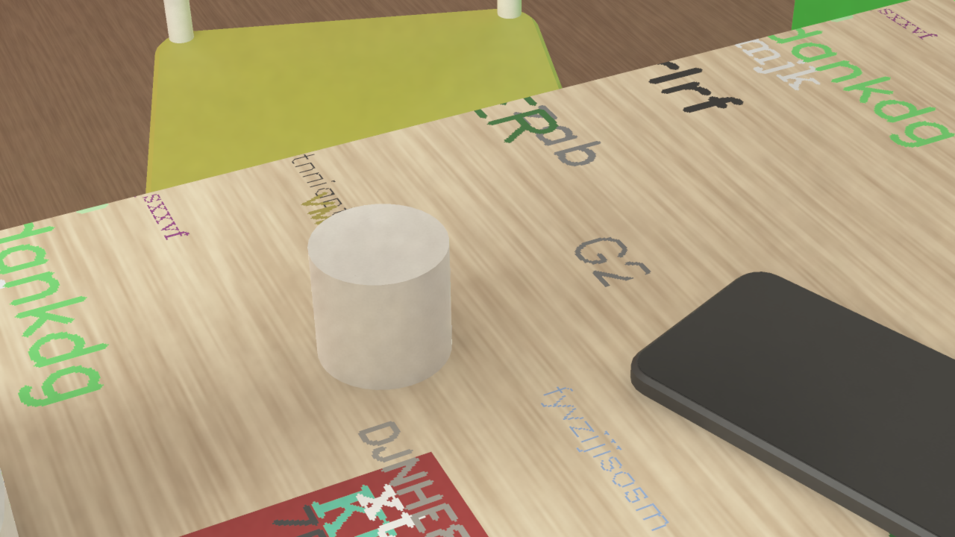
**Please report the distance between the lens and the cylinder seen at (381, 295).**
Approx. 45.6 centimetres.

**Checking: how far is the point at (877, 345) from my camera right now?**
Approx. 48.1 centimetres.

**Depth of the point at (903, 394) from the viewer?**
Approx. 46.1 centimetres.

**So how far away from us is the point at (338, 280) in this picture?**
Approx. 45.7 centimetres.

